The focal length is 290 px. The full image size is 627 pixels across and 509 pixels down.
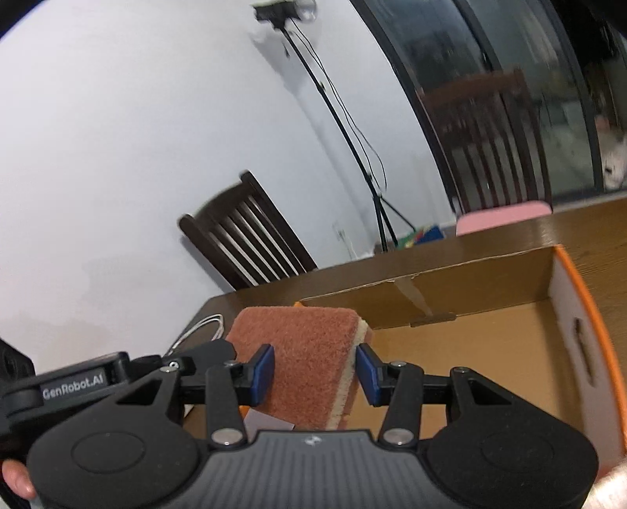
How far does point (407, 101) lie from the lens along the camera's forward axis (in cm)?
134.9

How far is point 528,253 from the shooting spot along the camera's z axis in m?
0.238

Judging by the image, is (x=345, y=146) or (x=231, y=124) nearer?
(x=231, y=124)

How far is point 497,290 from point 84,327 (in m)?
0.745

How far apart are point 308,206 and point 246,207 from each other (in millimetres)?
496

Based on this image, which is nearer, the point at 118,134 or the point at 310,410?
the point at 310,410

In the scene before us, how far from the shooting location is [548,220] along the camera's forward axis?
0.342 m

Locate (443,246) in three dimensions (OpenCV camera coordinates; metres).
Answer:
(0.209, -0.060, 0.440)

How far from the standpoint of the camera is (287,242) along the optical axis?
42.28 inches

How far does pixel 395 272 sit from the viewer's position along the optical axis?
452 millimetres

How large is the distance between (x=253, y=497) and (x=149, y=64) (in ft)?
3.860

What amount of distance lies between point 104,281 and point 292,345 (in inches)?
24.49

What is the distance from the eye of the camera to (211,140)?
0.912m

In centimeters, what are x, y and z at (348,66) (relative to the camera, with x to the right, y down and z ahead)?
(18.6, -120.6, 128.7)

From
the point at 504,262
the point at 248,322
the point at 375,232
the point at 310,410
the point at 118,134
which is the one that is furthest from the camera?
the point at 375,232

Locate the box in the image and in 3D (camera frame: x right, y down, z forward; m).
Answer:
[564,313], at (0.245, 0.030, 0.206)

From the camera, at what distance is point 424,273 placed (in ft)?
0.991

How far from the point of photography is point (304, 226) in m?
1.322
